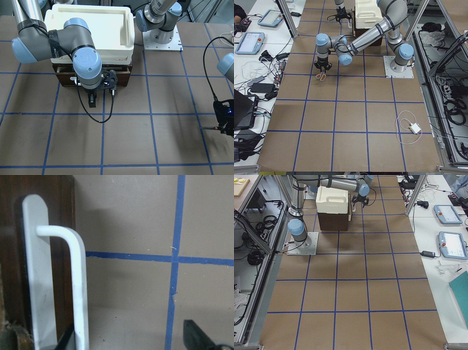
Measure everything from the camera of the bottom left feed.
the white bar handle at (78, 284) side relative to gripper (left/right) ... left
